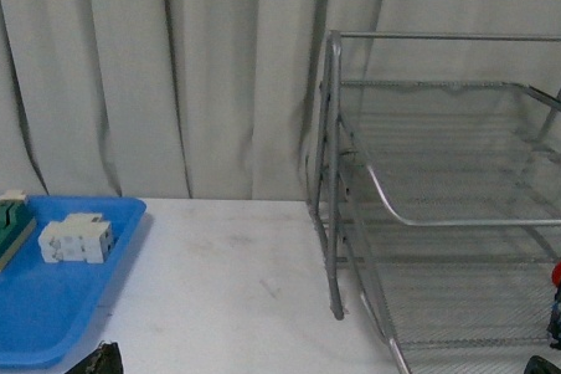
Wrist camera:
**Between the rack seen at (x=551, y=170) and the white terminal block seen at (x=83, y=236), what's the distance?**
Around 59.9 centimeters.

**Measured side to side, is the white terminal block seen at (x=83, y=236) larger than 4 centimeters? (yes/no)**
yes

